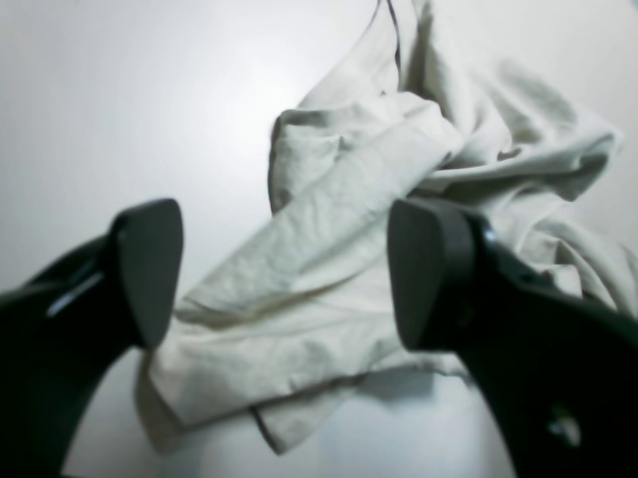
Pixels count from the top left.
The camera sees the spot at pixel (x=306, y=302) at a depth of 22 cm.
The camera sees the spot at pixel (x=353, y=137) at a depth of 25 cm.
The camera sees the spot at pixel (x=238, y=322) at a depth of 20 cm.
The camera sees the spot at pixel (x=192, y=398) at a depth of 18 cm.
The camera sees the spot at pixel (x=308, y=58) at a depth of 25 cm.
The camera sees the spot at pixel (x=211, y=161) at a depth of 21 cm.
